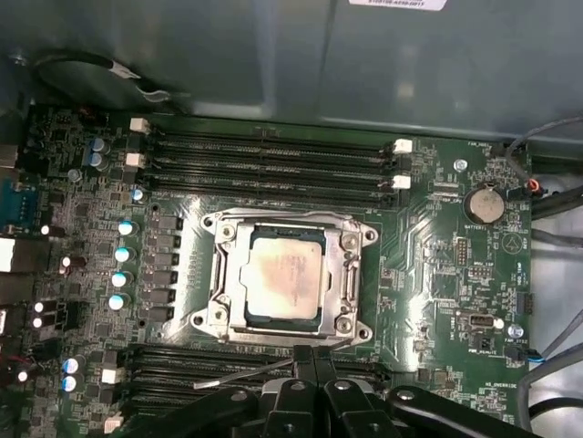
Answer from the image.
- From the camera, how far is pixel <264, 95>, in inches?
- 7.4 in
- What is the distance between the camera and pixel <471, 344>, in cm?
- 20.5 cm
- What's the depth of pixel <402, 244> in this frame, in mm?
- 210 mm
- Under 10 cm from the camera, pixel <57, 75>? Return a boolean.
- false
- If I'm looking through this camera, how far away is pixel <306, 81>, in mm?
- 170 mm
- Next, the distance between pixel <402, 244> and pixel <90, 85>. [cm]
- 19.1 cm
